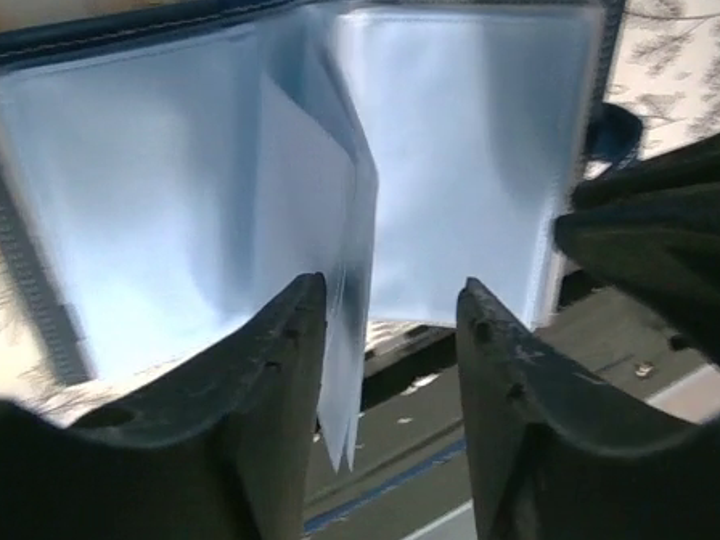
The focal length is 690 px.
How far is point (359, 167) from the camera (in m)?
0.137
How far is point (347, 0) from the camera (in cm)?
15.8
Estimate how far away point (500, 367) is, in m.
0.093
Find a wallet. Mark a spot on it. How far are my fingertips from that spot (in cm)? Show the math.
Where the fingertips would meet: pixel (386, 287), depth ≈ 14.9 cm
Wallet: pixel (344, 127), depth ≈ 14.3 cm
Forward = object depth - fingertip depth = 14.3 - 14.9 = -0.6 cm
Right of the fingertips ≈ -0.9 cm
Down from the fingertips ≈ -3.4 cm
Distance = sqrt(forward^2 + right^2 + down^2) = sqrt((-0.6)^2 + (-0.9)^2 + (-3.4)^2) = 3.6 cm
